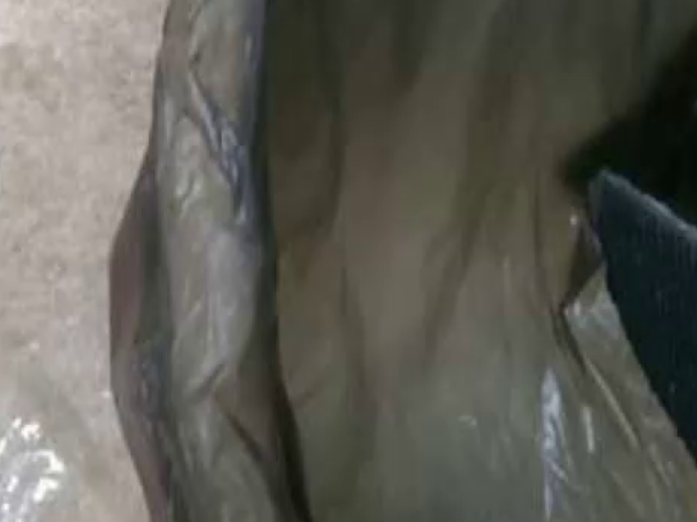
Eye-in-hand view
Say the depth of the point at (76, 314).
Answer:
321 mm.
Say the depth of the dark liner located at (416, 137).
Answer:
262 mm.
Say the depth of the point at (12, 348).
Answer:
308 mm.
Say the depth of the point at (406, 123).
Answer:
257 mm.
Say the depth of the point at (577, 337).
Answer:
317 mm.
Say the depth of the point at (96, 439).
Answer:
307 mm.
